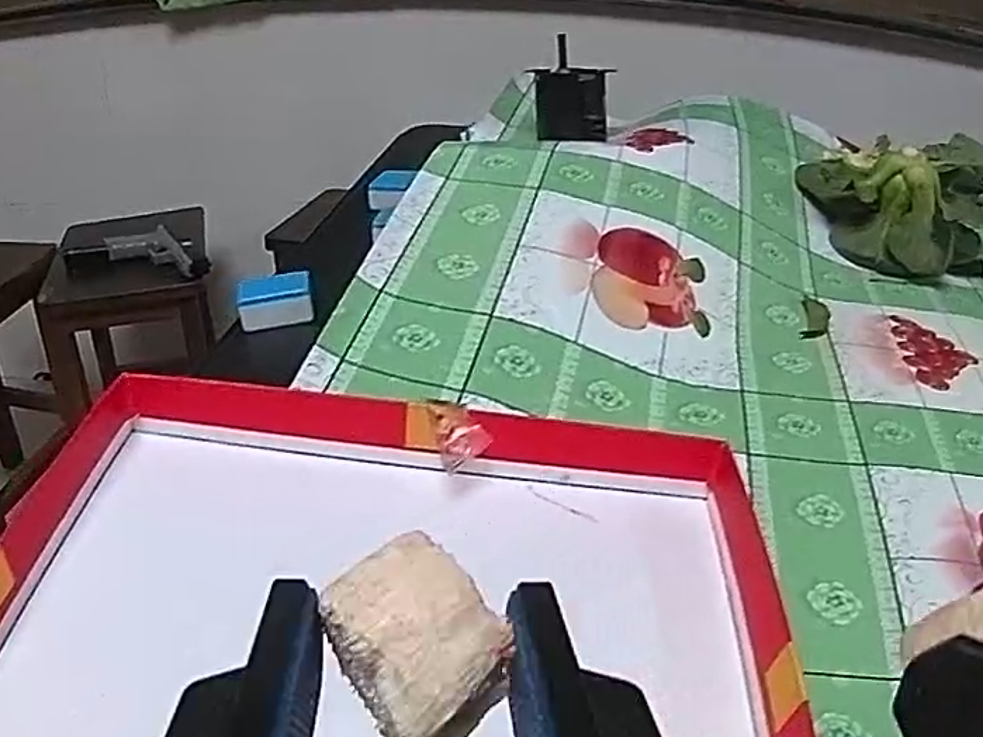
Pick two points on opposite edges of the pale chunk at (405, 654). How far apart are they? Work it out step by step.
Actual span ≈ 2.1 cm
Edge pixels: (353, 688), (486, 604)
Span in pixels = √((486 − 353)² + (688 − 604)²) = 157 px
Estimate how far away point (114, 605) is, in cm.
28.5
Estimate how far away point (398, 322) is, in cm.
44.6
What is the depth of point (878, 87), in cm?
130.9
